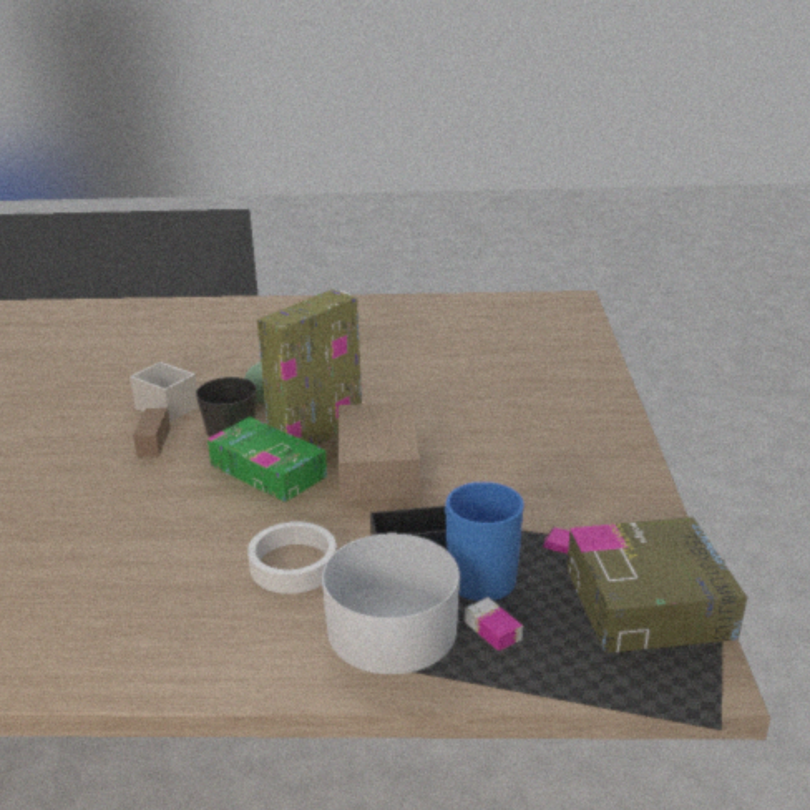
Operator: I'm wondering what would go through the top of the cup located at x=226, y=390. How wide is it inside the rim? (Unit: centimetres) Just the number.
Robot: 7.4
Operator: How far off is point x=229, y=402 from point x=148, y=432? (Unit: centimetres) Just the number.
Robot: 12.7
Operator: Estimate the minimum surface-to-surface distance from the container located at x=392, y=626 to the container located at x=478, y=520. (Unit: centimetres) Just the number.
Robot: 1.8
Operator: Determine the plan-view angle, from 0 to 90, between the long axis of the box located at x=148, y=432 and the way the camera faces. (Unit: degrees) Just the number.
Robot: 0
